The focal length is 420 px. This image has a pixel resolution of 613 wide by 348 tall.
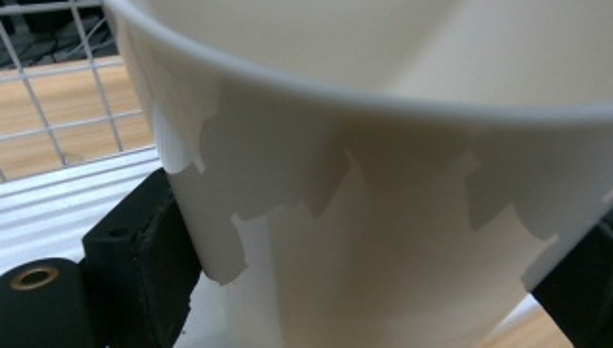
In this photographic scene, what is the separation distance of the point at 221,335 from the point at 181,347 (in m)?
0.014

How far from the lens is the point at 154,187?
8.8 cm

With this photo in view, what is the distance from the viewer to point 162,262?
0.250ft

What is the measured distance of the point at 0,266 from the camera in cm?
16.2

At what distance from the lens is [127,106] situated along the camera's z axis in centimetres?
26.7

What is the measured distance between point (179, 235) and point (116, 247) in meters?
0.015

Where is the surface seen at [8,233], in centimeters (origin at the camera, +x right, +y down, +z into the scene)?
(-12.1, 2.4, 17.4)

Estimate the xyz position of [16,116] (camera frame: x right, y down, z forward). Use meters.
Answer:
(-0.170, -0.033, 0.254)

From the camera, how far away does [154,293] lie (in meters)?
0.074

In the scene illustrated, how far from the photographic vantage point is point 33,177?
19.9 cm

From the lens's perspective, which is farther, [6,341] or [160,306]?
[160,306]

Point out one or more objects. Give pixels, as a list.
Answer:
- cup (402, 243)

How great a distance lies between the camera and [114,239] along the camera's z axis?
0.071 m

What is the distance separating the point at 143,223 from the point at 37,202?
0.466 feet

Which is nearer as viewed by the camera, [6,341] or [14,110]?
[6,341]

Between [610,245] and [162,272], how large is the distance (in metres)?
0.079

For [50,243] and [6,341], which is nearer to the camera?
[6,341]

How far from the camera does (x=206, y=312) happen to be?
151 millimetres
